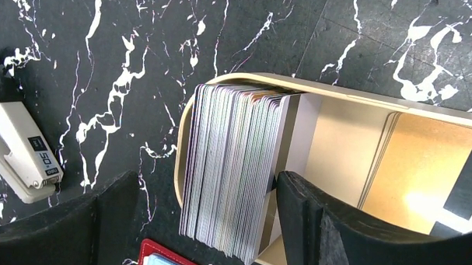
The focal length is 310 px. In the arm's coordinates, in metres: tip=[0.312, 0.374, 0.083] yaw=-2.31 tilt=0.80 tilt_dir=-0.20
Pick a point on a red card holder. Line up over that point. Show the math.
Red card holder: at (149, 247)
Going straight down, the gripper lands at: (212, 172)
Error right in the picture ~ -0.089 m
Error up in the picture ~ -0.096 m
Picture right, in the arm's axes = (cos(yaw), sin(yaw)) = (cos(-2.31), sin(-2.31)) = (-0.674, -0.739)
Picture up, in the arm's axes = (-sin(yaw), cos(yaw)) = (0.739, -0.674)
Move = error right * picture right + error up * picture up = -0.089 * (-0.674, -0.739) + (-0.096) * (0.739, -0.674) = (-0.011, 0.130) m
New position = tip + move = (0.312, 0.374) + (-0.011, 0.130) = (0.301, 0.504) m
Distance to move = sqrt((-0.011)**2 + 0.130**2) = 0.130 m
Lined up before the move (within 0.02 m)? 0.130 >= 0.02, so no
